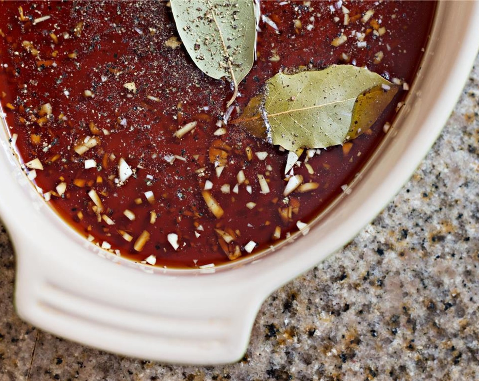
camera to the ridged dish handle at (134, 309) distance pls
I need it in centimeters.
That's 26.5 centimeters.
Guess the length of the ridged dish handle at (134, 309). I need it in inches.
It comes to about 3.5 inches.
